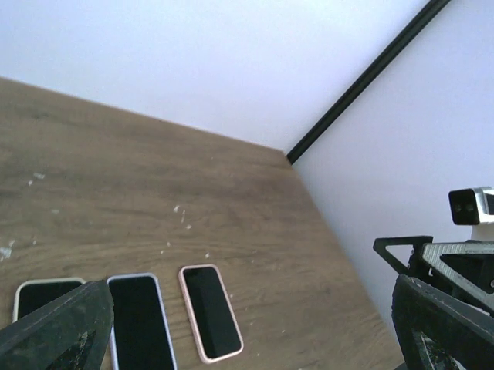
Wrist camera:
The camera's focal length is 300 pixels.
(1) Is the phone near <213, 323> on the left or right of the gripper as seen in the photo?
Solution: left
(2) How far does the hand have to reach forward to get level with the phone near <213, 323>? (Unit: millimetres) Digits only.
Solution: 268
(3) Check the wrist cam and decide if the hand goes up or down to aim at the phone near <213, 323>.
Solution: down
